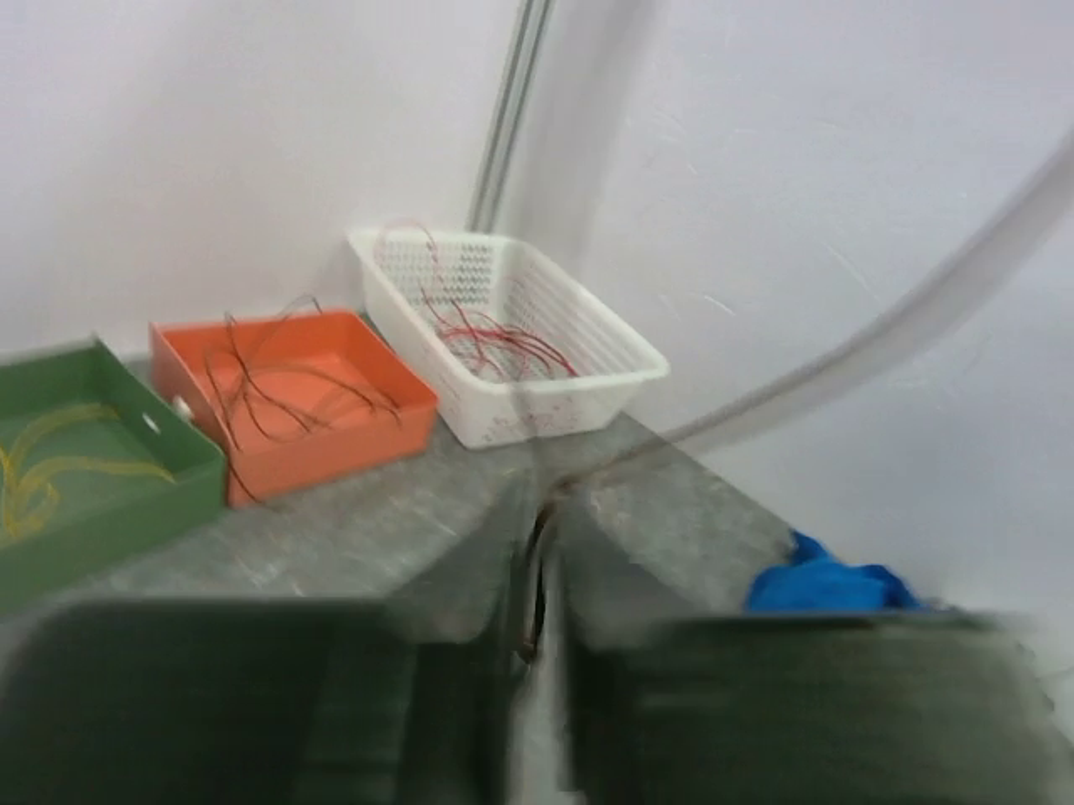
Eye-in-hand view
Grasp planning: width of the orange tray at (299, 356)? 20.6 cm
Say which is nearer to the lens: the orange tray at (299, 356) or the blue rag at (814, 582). the blue rag
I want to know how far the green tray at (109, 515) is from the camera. 41.9 cm
